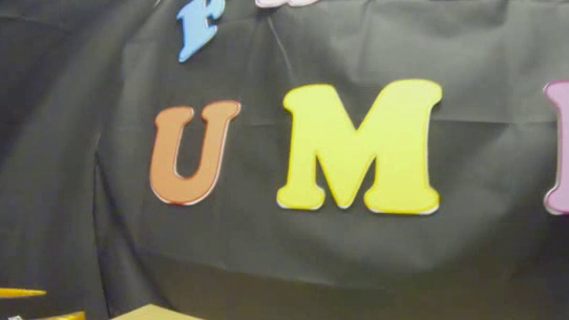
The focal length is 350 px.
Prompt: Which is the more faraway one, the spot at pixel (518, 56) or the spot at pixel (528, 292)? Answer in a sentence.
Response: The spot at pixel (518, 56) is further.

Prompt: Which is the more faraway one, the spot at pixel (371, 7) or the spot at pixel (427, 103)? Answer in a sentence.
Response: The spot at pixel (371, 7) is further.

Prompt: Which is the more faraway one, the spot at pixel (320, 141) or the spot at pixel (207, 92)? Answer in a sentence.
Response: The spot at pixel (207, 92) is further.

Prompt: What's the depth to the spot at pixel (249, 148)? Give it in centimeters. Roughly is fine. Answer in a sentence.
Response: The spot at pixel (249, 148) sits about 84 cm away.

